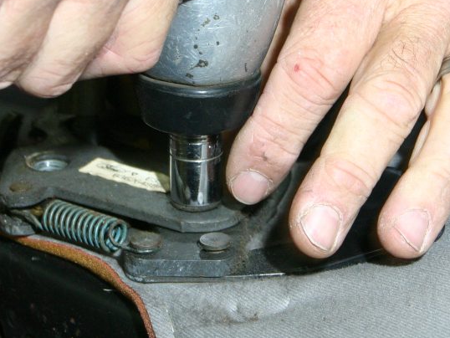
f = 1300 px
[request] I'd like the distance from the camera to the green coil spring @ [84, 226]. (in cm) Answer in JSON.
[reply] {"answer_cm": 47.1}
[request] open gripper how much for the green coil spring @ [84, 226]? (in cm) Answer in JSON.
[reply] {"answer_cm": 1.3}
